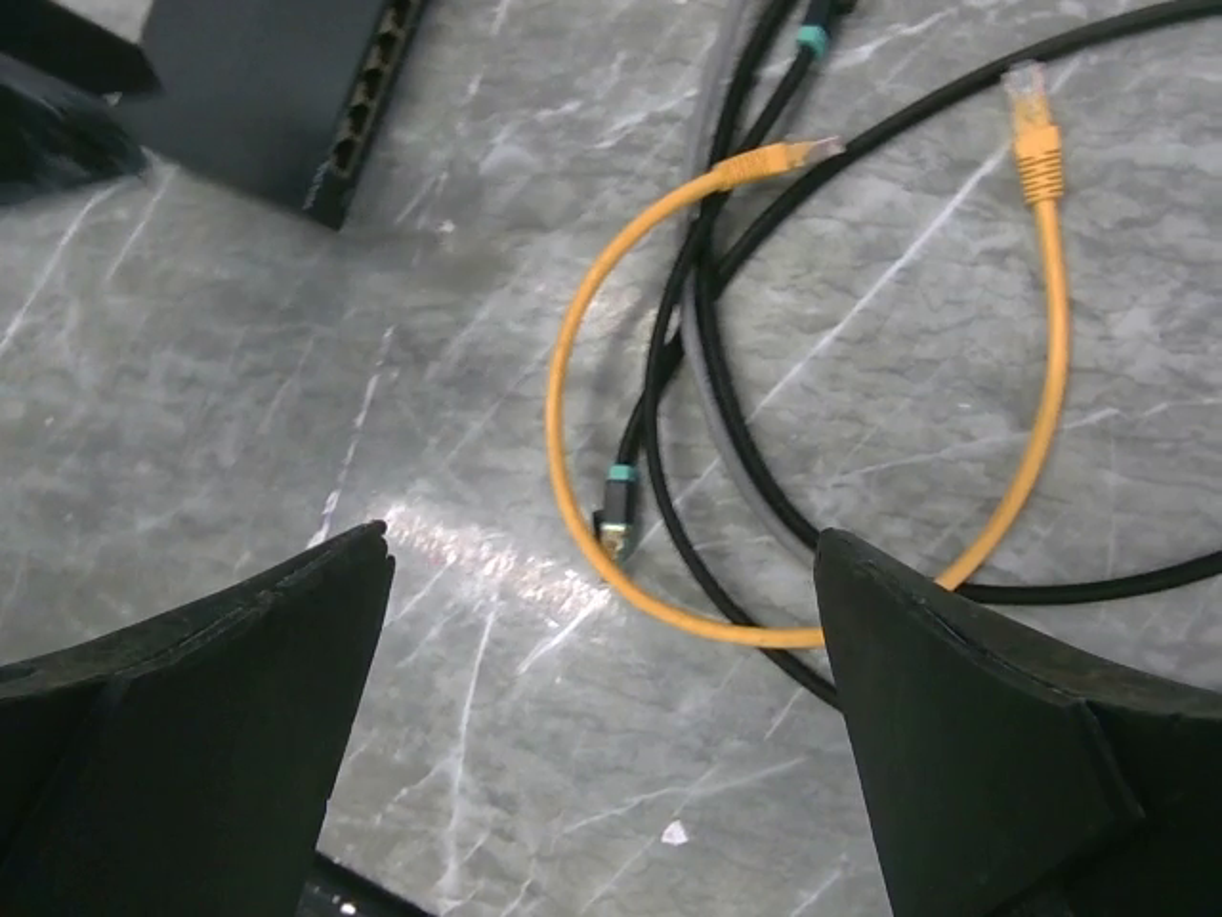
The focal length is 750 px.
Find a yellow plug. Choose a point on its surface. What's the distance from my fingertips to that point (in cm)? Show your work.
Where the fingertips would meet: pixel (598, 548), depth ≈ 14.9 cm
Yellow plug: pixel (1037, 138), depth ≈ 24.0 cm
Forward = object depth − fingertip depth = 24.0 − 14.9 = 9.1 cm
Right of the fingertips ≈ 13.8 cm
Down from the fingertips ≈ -12.1 cm
Total distance = √(forward² + right² + down²) = √(9.1² + 13.8² + (-12.1)²) = 20.5 cm
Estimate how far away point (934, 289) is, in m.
0.25
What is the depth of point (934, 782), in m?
0.09
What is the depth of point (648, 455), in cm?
25.8
